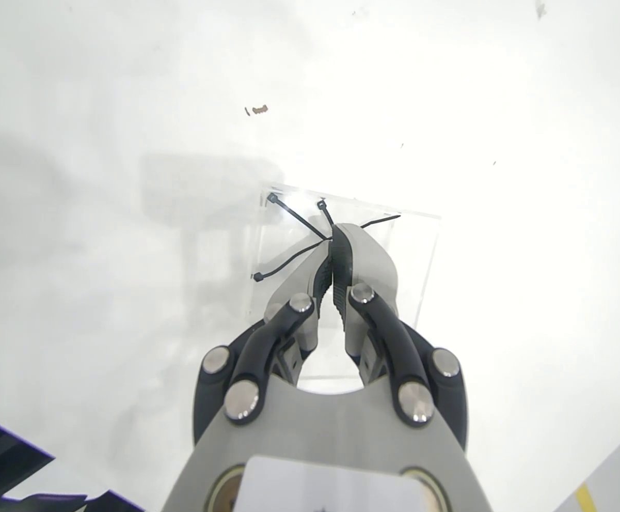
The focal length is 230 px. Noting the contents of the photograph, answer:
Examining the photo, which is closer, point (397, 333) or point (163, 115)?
point (397, 333)

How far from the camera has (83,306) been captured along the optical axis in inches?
5.60

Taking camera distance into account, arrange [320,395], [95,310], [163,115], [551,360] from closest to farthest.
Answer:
1. [320,395]
2. [163,115]
3. [95,310]
4. [551,360]

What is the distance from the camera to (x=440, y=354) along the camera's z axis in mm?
70

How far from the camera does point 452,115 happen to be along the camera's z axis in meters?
0.139

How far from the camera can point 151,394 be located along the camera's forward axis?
0.162m

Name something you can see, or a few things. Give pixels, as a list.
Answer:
- ties (291,213)
- clear box (402,261)

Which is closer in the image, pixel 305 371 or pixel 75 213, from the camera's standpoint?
pixel 75 213

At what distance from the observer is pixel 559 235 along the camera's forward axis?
17.7 cm

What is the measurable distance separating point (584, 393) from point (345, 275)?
34.1cm

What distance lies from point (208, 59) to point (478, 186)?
18.8 cm

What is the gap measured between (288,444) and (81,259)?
0.145 metres

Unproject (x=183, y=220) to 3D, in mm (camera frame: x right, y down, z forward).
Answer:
(-70, -21, 136)

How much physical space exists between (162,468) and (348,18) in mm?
306

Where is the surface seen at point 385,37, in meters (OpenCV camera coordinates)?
(0.045, -0.130, 0.122)

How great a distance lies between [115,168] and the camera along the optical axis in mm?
125

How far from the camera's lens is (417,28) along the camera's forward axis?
0.403 ft

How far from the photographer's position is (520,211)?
0.165m
